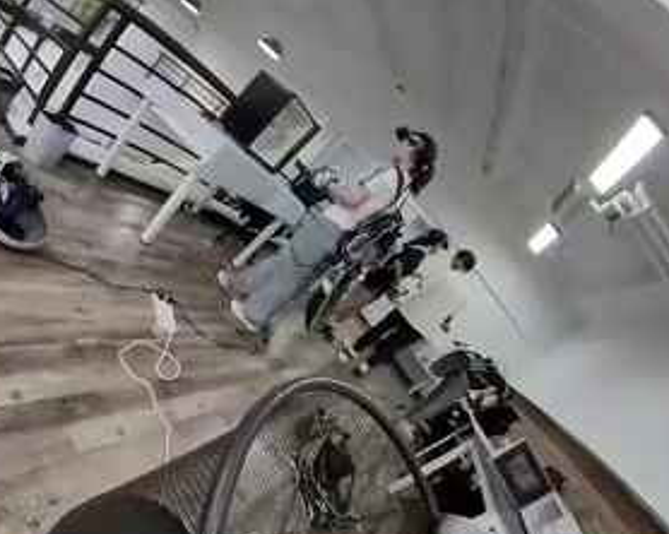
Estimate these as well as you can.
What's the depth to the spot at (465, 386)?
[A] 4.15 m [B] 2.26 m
[A] 4.15 m
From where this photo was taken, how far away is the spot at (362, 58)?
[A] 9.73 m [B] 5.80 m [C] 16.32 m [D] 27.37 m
[B] 5.80 m
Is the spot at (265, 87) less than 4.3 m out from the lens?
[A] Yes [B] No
[A] Yes
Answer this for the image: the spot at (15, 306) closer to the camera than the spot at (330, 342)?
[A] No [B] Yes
[B] Yes
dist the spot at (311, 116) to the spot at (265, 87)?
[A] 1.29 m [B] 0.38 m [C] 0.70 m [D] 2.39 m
[B] 0.38 m
